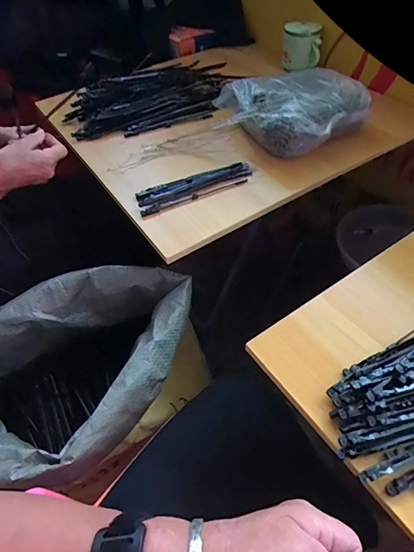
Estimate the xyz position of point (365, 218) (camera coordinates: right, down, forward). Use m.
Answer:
(0.336, -0.123, 0.766)

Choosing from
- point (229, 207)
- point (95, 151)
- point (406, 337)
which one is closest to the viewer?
point (406, 337)

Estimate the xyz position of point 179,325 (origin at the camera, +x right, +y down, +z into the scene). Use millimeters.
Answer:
(-41, 73, 530)

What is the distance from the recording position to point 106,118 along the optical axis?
68.9 centimetres

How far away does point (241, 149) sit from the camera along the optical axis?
63.6cm

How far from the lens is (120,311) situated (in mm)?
628

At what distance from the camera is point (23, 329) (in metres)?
0.57

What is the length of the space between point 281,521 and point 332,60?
870mm

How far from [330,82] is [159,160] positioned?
0.33 meters

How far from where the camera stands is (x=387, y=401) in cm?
31.8

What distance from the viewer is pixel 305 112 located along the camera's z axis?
1.870 feet

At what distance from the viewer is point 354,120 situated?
61.5cm

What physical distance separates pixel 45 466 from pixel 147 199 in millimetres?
371

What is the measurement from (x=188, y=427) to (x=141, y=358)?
10.8 cm

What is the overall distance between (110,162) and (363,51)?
56.1cm

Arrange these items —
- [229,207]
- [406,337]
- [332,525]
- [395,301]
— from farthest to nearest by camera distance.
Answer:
1. [229,207]
2. [395,301]
3. [406,337]
4. [332,525]

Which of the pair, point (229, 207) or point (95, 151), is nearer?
point (229, 207)

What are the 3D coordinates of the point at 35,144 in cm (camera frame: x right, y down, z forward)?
(-27.2, -20.8, 57.3)

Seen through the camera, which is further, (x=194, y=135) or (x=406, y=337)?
(x=194, y=135)

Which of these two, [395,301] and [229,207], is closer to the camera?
[395,301]

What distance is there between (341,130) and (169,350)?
45.6 centimetres

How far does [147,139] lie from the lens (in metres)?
0.66

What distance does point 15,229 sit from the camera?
0.77m
